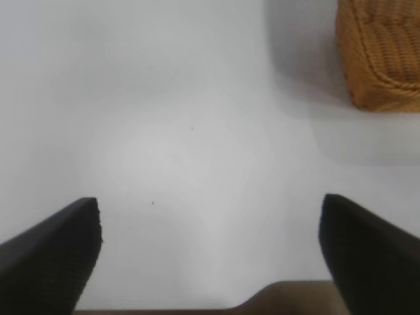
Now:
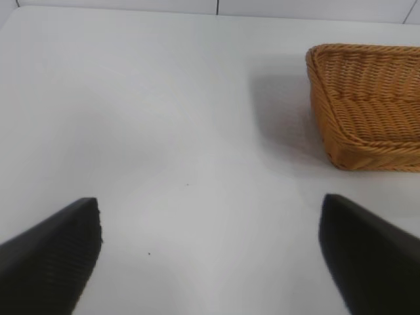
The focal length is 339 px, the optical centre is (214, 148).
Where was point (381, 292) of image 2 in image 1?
on the gripper
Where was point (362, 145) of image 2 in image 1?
[393, 87]
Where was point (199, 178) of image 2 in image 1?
[204, 119]
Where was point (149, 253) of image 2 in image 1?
[152, 202]
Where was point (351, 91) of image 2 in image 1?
[384, 13]
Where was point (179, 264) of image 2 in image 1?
[183, 213]
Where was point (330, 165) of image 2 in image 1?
[351, 104]
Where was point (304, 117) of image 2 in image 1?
[326, 46]
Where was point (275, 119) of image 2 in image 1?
[292, 48]
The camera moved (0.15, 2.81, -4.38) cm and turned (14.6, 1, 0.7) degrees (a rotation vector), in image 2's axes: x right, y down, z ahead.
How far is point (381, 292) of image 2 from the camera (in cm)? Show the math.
Same point in image 1: it moves with the camera, so can't triangulate
Depth ≈ 8.0 cm
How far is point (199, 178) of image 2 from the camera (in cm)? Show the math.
Same point in image 1: (204, 119)
Lens distortion: small
Without the rotation = (204, 119) rotated by (-14.6, -1, -0.7) degrees = (198, 206)
Shift in y = 206 - 178 = 28 px
Pixels from centre = 206 - 148 = 58 px
Depth = (focal length × move down - pixels from centre × move ahead) / shift = (339 × 2.81 - 58 × (-4.38)) / 28 = (952.59 - (-254.04)) / 28 = 1206.63 / 28 = 43.1 cm
